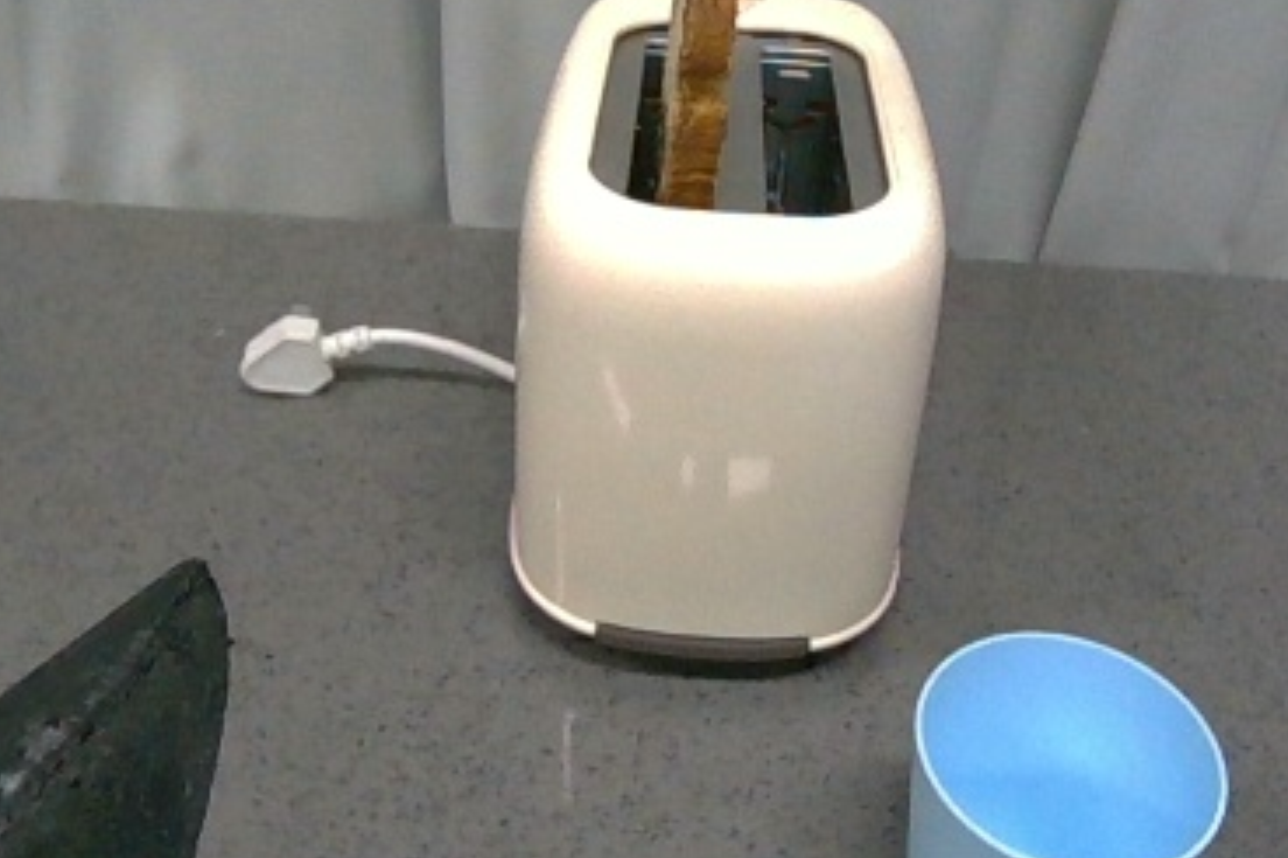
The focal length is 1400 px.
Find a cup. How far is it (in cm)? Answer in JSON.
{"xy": [1072, 786], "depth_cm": 39.7}
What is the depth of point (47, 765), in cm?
7.6
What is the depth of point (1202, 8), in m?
0.635
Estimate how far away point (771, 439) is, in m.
0.417
